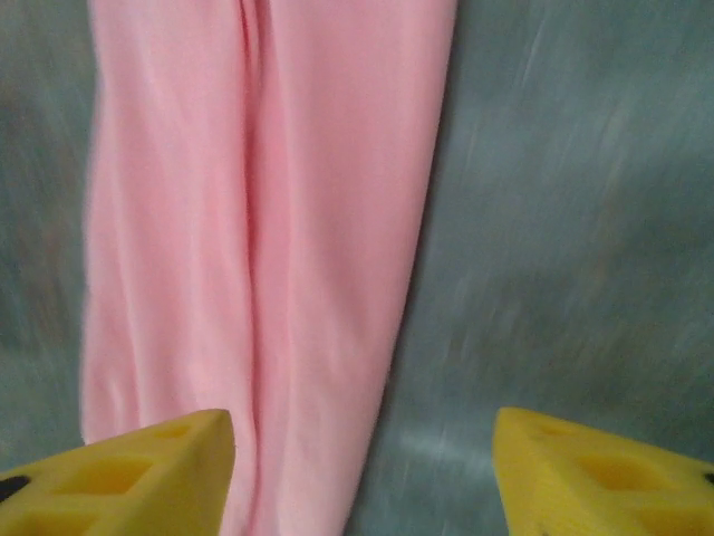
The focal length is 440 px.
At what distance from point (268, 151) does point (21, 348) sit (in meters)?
0.284

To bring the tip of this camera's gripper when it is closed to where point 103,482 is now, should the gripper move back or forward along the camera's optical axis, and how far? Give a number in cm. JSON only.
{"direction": "back", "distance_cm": 2.2}

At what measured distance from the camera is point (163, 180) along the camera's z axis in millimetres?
191

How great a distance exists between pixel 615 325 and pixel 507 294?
0.025 m

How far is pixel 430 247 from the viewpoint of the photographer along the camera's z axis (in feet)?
0.407

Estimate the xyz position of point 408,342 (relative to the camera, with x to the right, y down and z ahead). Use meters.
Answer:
(0.014, 0.023, 0.131)

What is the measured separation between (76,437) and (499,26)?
0.323m

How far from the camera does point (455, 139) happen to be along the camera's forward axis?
116 mm

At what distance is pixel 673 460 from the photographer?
0.067 m

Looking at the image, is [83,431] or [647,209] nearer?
[647,209]

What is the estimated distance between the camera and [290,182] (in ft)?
0.479

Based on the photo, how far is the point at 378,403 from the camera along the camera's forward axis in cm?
13.7

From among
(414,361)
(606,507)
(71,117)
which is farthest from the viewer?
(71,117)

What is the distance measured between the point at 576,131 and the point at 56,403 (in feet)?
1.110

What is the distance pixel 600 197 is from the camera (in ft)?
0.324

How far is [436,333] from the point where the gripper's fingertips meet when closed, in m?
0.042

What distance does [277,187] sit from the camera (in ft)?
0.503

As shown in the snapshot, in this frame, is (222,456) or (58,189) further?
(58,189)

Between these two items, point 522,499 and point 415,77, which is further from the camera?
point 415,77

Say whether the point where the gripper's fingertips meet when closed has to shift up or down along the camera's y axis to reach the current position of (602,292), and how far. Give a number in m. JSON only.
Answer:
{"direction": "up", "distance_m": 0.029}

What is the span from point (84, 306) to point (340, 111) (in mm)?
204

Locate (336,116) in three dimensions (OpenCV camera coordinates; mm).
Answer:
(-8, -46, 137)

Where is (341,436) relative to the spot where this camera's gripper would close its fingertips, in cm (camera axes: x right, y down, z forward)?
(-0.7, 2.0, 4.8)

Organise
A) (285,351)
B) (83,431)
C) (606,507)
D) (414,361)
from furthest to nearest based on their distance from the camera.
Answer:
(83,431)
(285,351)
(414,361)
(606,507)

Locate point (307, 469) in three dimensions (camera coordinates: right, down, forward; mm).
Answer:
(-19, 71, 151)

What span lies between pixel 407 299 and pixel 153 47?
0.156 metres

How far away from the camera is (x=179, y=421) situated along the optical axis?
0.084 meters
